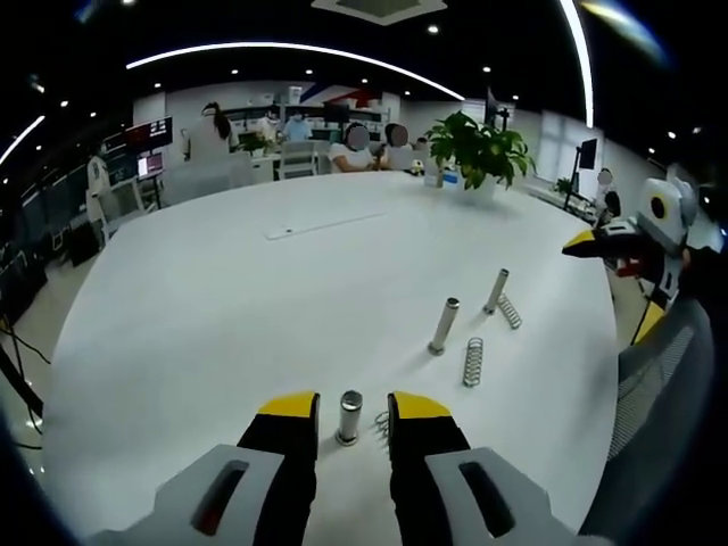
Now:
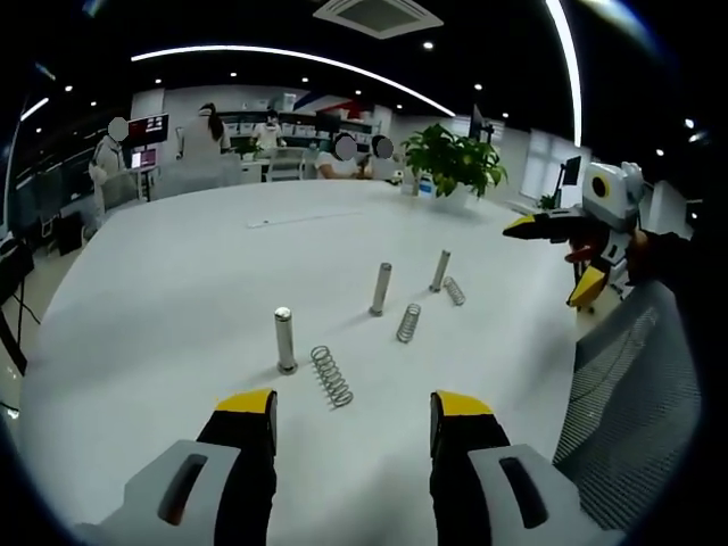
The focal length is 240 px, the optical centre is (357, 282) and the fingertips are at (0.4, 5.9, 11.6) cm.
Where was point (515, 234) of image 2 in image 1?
[574, 253]
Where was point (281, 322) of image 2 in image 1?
[348, 412]
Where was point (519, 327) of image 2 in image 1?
[577, 355]
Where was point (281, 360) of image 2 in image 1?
[341, 431]
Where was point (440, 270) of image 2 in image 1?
[497, 290]
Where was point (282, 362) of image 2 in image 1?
[343, 433]
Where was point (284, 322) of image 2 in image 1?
[353, 412]
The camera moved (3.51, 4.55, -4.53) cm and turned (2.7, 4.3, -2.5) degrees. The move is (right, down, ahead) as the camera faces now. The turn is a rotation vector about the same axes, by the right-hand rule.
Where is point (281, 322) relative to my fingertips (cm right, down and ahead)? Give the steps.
Same point in image 1: (348, 412)
Lens distortion: too large to triangulate
Depth ≈ 15.2 cm
Right of the camera ≈ -5.1 cm
Down from the camera ≈ 2.6 cm
Offset = (right, down, depth) − fingertips = (-5.1, 2.6, 15.2) − (0.4, 5.9, 11.6) = (-5.5, -3.3, 3.6) cm
Would closing now pinch that exact spot? no
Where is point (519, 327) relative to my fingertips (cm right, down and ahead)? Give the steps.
Same point in image 1: (577, 355)
Lens distortion: too large to triangulate
Depth ≈ 26.7 cm
Right of the camera ≈ 21.8 cm
Down from the camera ≈ 6.0 cm
Offset = (right, down, depth) − fingertips = (21.8, 6.0, 26.7) − (0.4, 5.9, 11.6) = (21.4, 0.1, 15.1) cm
Would closing now pinch that exact spot? no
